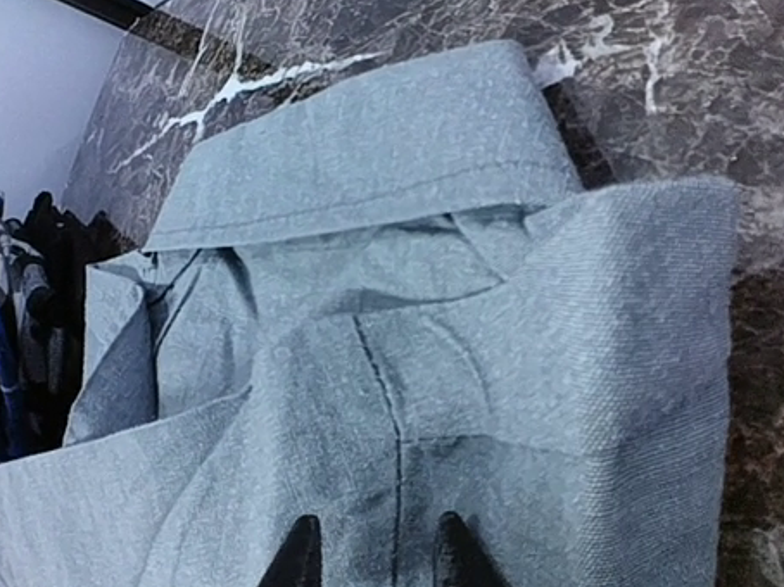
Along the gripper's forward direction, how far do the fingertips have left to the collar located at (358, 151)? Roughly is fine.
6 cm
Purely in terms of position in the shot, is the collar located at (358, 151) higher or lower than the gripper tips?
higher
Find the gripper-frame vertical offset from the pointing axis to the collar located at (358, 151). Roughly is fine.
up: 5 cm
